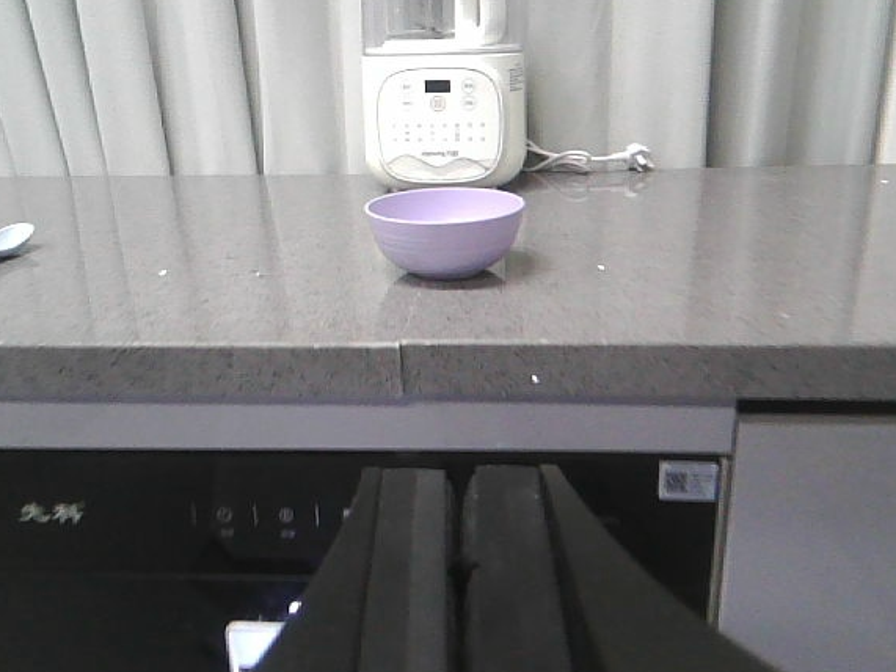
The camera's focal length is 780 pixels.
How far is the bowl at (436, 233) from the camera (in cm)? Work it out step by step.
True size ~ 11.6 cm
Edge pixels: (374, 233), (517, 233)
Size in the image = 517 - 374 = 143 px
Depth = focal length * true size / size in the image = 780 * 11.6 / 143 = 63.3 cm
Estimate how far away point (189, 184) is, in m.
1.095
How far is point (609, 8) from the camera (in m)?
1.067
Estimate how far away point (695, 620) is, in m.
0.078
